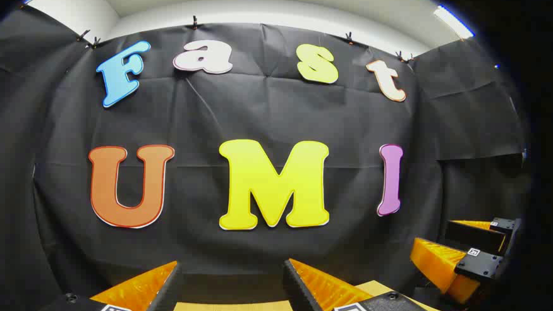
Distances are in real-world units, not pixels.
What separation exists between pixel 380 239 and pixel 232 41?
96.9cm

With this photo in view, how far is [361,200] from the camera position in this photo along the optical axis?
632mm

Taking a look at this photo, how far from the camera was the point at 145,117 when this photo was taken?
49.9 centimetres

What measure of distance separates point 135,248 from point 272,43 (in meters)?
0.898

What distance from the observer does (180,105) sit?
1.741 ft

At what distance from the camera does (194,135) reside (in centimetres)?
52.4

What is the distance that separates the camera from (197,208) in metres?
0.492

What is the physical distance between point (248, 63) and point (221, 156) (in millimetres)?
368

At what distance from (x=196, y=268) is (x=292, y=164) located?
44.1cm

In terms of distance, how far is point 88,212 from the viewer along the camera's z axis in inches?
15.30

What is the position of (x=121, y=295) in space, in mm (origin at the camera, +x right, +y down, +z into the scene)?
(-76, 81, 56)

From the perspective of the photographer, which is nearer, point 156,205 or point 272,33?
point 156,205

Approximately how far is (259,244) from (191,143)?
1.231ft

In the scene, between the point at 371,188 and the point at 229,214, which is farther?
the point at 371,188

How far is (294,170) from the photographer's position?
1.886 ft

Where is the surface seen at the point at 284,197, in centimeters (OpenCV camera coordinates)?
(2.3, 13.1, 55.0)

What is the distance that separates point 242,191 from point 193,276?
329 millimetres

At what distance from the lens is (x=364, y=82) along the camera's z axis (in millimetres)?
715

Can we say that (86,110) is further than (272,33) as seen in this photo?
No

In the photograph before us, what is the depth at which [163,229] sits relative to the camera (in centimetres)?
45.1

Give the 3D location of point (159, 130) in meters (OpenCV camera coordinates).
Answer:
(-0.327, -0.092, 0.505)
